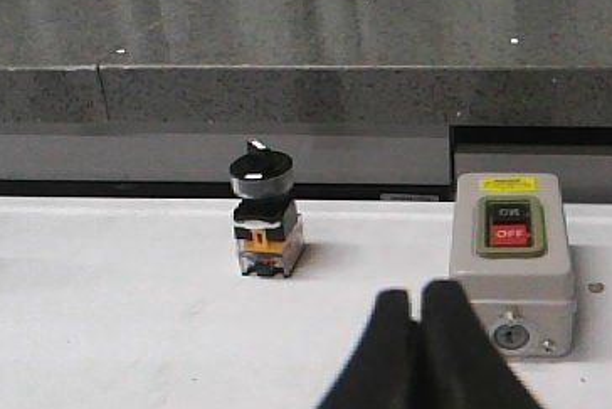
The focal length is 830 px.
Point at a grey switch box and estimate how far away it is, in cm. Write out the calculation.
Pixel: (513, 261)
Edge pixels: (449, 265), (572, 265)
Size in pixels = 572 - 449 = 123 px
True size: about 5.6 cm
Depth = focal length * true size / size in pixels = 830 * 5.6 / 123 = 37.8 cm
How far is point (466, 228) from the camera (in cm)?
41.6
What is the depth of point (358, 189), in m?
0.552
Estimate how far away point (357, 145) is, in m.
0.539
